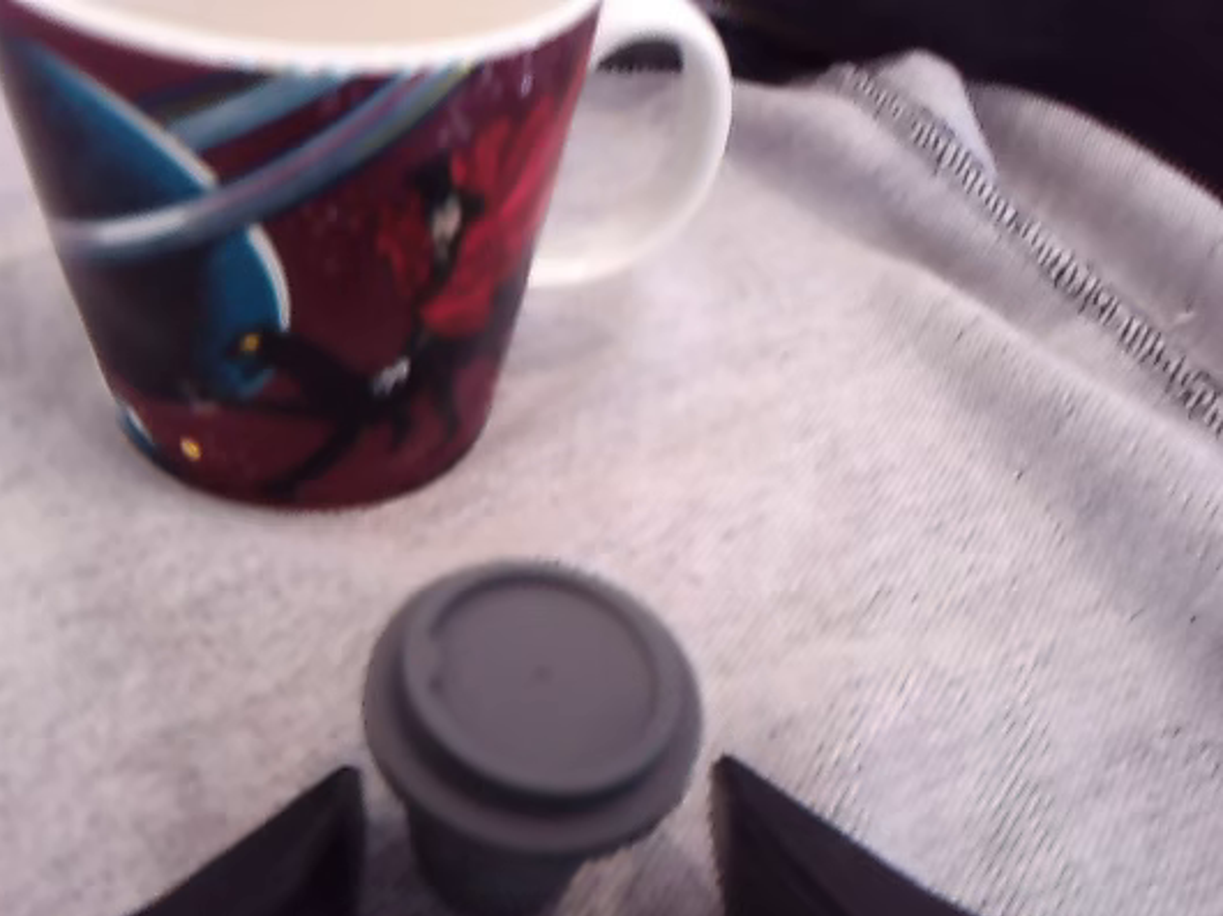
For my lab report, what is the width of the upright capsule seen at column 534, row 716 in mm? A rough figure will do. -> About 33 millimeters across.
Which is nearer in depth, the cup seen at column 314, row 254 or the upright capsule seen at column 534, row 716? -> I'd say the upright capsule.
How far is it from the upright capsule seen at column 534, row 716 over to the cup seen at column 314, row 254 in mm? A rough figure will do. -> That's roughly 67 millimeters.
